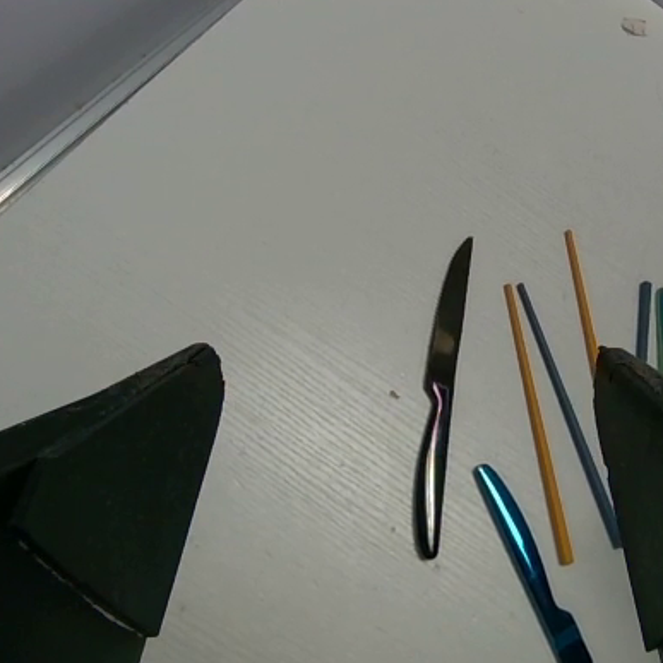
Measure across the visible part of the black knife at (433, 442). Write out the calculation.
Physical size ≈ 20.1 cm
Opposite edges: (421, 557), (455, 252)
Apparent size = √((455 - 421)² + (557 - 252)²) = 307 px
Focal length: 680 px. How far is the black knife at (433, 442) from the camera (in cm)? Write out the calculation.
Distance from the camera = focal length × physical size / apparent size = 680 × 20.1 / 307 = 44.5 cm
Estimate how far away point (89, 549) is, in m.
0.093
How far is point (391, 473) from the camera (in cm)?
40.6
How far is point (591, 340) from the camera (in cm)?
48.4
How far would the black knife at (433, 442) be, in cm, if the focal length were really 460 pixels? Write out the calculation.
Distance from the camera = focal length × physical size / apparent size = 460 × 20.1 / 307 = 30.1 cm
